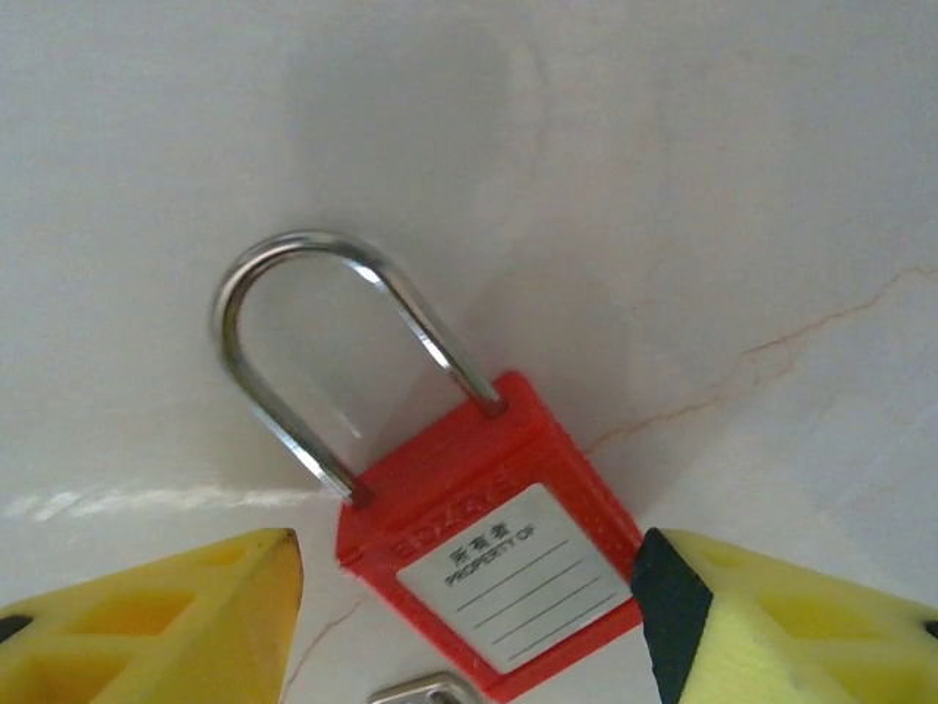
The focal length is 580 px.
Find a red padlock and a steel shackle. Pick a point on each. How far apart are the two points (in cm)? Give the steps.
Red padlock: pixel (506, 565), depth ≈ 9.1 cm
Steel shackle: pixel (279, 360), depth ≈ 9.5 cm
Offset in the image plane ≈ 4.9 cm
Depth offset = 9.5 − 9.1 = 0.4 cm
Total distance = √(offset in the image plane² + depth offset²) = √(4.9² + 0.4²) = 4.9 cm
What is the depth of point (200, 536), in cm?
10.6
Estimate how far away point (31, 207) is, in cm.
8.2
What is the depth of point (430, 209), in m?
0.09
